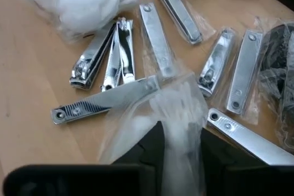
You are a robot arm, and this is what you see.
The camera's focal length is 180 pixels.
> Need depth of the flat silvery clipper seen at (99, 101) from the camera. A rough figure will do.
approx. 13 cm
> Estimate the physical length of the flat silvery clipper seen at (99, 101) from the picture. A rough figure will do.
approx. 8 cm
